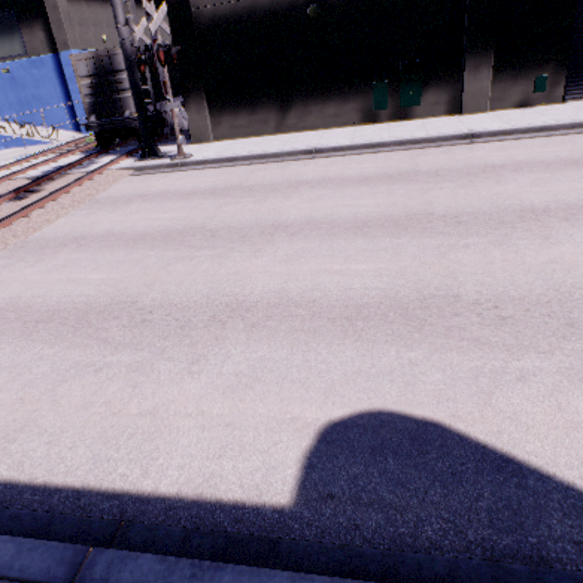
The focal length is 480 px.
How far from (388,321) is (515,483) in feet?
9.28

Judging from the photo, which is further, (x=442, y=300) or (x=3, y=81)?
(x=3, y=81)

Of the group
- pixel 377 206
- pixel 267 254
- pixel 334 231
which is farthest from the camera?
pixel 377 206

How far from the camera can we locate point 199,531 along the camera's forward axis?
366 cm

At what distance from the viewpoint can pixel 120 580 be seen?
309cm

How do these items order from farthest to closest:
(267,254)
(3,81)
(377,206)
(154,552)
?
(3,81) → (377,206) → (267,254) → (154,552)

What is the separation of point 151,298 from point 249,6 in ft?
50.8

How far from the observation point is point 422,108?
1960 cm

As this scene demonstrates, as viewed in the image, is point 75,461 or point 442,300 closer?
point 75,461

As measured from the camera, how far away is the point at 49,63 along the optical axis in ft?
103

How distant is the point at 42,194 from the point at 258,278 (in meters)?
11.5

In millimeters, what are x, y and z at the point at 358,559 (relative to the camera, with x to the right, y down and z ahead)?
(475, 1936, 3369)

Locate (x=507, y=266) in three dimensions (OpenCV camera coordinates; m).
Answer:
(3.28, -0.36, 7.66)

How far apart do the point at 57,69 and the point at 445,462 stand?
118ft

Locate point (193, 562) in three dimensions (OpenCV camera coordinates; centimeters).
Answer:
(-69, 191, 318)

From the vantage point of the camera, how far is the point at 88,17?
33233 millimetres

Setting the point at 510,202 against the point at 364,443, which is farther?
the point at 510,202

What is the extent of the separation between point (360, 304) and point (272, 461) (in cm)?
317

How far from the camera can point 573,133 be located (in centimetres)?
1535

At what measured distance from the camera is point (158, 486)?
13.7ft

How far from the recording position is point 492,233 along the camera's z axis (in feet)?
29.3

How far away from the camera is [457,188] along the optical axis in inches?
459

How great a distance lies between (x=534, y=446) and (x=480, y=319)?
2.25 metres
